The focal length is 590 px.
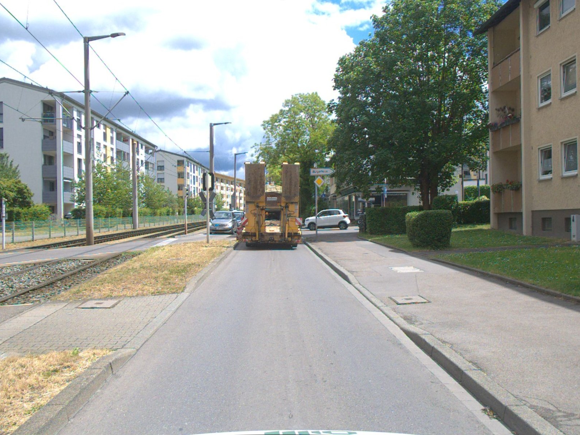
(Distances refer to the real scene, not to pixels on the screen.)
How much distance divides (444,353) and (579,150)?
668 inches

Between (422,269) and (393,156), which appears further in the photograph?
(393,156)

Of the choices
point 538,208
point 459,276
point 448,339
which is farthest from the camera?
point 538,208

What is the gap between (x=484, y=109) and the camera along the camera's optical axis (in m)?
31.6

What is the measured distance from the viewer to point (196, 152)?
186 feet

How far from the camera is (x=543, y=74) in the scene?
76.7 ft

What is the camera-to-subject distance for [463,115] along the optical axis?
32.6 m

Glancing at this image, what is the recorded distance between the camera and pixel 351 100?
107 feet

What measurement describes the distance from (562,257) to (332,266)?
19.7 feet

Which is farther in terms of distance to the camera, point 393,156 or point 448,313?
point 393,156

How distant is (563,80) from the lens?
71.5 feet

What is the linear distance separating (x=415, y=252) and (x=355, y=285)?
728cm

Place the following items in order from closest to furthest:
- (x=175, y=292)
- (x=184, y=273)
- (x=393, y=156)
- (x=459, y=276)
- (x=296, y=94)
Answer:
1. (x=175, y=292)
2. (x=459, y=276)
3. (x=184, y=273)
4. (x=393, y=156)
5. (x=296, y=94)

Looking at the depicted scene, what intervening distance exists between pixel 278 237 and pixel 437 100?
1450cm

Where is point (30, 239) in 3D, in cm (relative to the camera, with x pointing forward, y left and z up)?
(3313, 1476, -121)

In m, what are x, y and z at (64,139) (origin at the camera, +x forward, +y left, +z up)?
(67.92, 26.35, 8.68)

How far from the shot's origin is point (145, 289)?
36.1 ft

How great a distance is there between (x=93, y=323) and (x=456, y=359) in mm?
4886

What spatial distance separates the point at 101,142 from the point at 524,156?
6450cm

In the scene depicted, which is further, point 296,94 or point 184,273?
point 296,94

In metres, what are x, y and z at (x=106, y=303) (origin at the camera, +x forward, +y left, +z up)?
(9.61, 3.03, -1.35)

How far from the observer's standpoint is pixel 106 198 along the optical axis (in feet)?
187

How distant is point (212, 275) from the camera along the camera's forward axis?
46.7ft
